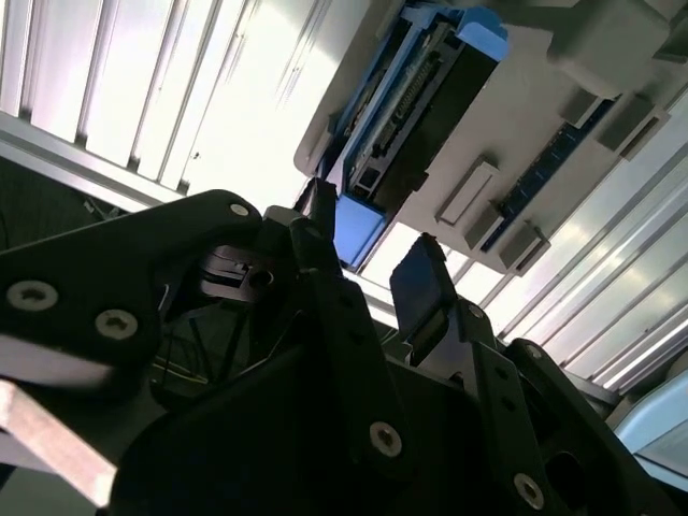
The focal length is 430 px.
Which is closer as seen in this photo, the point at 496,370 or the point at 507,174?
the point at 496,370

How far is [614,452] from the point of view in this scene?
0.09m

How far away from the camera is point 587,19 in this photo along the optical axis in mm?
145

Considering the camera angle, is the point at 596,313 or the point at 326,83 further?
the point at 596,313

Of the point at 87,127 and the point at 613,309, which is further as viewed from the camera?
the point at 613,309

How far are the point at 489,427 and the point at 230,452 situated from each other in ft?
0.15

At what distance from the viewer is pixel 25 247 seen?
0.07 metres

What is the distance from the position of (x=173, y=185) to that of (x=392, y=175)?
0.23 metres

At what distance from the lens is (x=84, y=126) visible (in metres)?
0.31

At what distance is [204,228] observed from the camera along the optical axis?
3.67 inches

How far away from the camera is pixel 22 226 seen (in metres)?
1.28

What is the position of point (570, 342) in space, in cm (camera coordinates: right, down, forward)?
(22.4, 8.5, 41.6)

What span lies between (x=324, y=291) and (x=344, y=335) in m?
0.01

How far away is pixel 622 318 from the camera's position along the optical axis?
0.40 metres

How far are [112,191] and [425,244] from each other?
28.7 centimetres

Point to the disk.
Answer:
[430, 97]

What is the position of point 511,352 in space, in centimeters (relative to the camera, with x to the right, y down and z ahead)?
(4.6, 2.6, 11.6)

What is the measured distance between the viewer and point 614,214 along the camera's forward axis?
0.34 m
